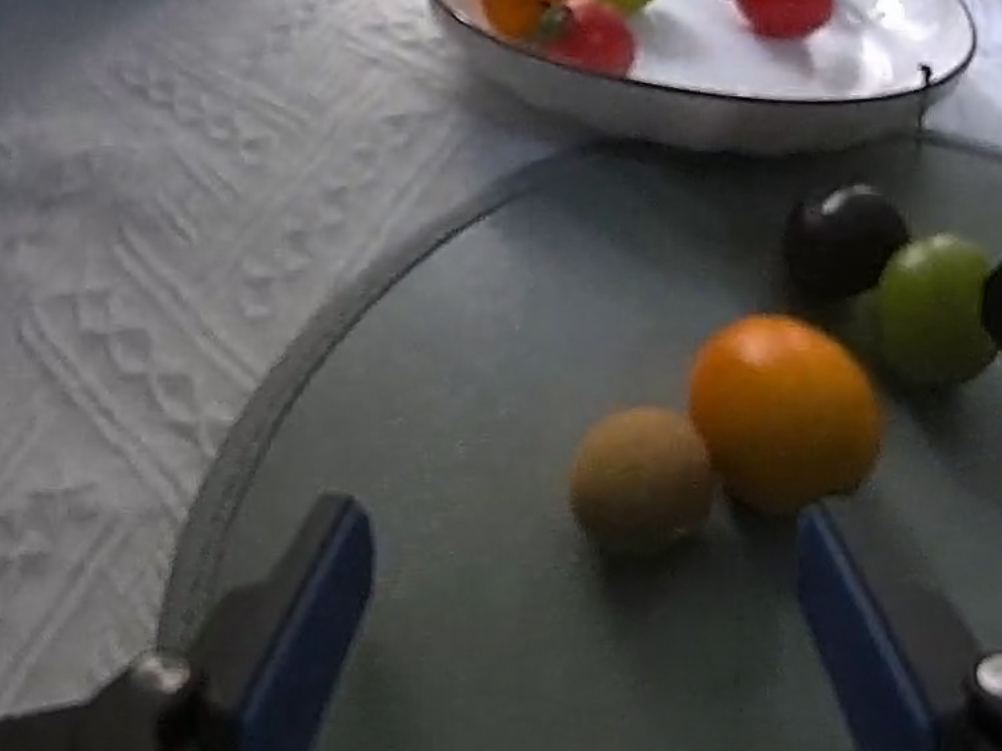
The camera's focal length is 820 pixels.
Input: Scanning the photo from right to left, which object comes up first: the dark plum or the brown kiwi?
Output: The dark plum
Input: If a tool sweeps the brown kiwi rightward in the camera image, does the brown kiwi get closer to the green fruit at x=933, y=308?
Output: Yes
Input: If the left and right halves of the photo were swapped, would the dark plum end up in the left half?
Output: Yes
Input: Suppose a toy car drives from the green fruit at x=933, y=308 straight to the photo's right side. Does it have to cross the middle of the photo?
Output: No
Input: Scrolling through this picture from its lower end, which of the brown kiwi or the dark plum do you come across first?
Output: The brown kiwi
